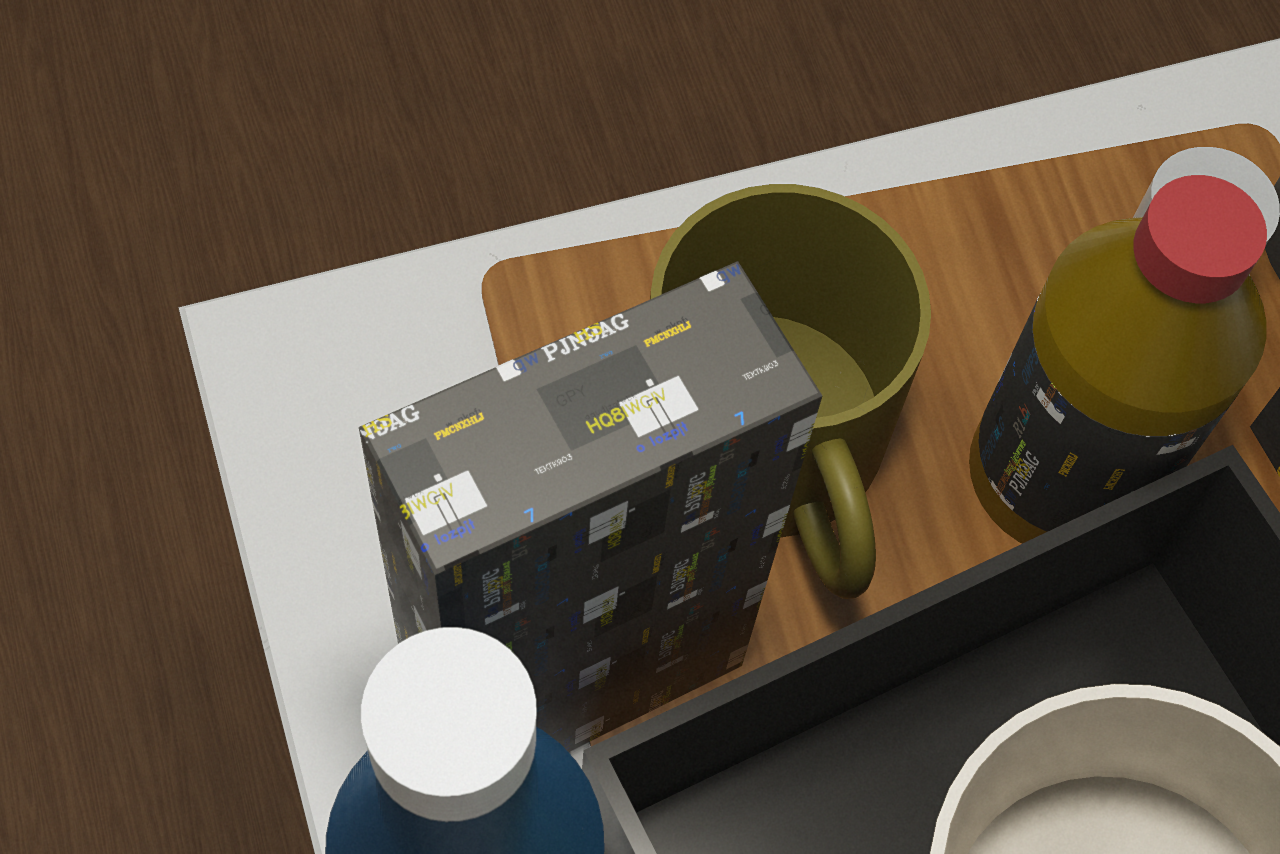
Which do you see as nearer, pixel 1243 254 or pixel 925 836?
pixel 1243 254

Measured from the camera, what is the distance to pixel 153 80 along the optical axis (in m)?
1.650

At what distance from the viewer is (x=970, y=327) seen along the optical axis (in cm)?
63.5

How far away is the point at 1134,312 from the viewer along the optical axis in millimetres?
499

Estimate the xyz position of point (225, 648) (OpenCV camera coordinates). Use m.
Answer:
(-0.306, 0.164, 1.432)

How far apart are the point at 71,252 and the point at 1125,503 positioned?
1213 mm

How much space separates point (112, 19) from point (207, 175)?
7.27 inches

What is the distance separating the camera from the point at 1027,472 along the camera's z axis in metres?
0.568

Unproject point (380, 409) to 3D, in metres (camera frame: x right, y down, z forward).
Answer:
(-0.082, -0.006, 0.614)

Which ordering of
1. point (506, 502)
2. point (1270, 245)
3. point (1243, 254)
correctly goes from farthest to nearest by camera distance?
point (1270, 245), point (1243, 254), point (506, 502)

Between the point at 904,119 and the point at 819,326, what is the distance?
3.565 ft

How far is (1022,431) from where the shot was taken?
55.8 cm

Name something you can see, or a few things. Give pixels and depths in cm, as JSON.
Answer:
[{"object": "bottle", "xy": [1124, 358], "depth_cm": 50.5}]

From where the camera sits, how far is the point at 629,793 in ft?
1.744

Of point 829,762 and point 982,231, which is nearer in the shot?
point 829,762

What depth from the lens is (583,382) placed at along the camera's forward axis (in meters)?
0.417

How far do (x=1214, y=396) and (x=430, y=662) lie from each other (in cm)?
26.0

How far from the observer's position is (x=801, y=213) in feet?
1.877
